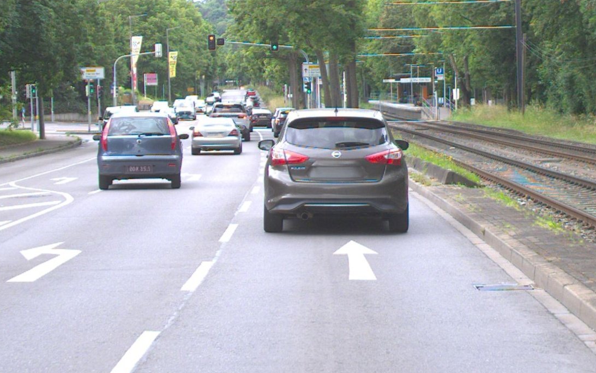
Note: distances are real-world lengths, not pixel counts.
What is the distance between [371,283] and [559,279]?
1753 millimetres

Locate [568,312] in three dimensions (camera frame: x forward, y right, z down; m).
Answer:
(14.07, 2.04, 0.95)

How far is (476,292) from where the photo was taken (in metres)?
15.6

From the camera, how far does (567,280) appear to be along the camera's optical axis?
50.1ft

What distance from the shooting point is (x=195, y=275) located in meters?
17.2

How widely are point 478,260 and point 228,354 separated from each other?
298 inches

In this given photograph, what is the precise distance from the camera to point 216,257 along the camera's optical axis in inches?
765

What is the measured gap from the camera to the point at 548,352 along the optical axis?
11.6 m

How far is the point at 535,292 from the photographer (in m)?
15.8

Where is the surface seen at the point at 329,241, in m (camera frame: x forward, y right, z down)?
(21.23, 0.36, 0.62)

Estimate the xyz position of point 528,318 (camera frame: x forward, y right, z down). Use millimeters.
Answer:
(13615, 1682, 956)

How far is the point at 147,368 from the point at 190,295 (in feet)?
14.5

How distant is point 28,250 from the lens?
20.1 m

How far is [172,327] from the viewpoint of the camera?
1305 centimetres

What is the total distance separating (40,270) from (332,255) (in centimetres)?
320

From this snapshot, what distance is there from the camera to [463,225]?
2420 centimetres
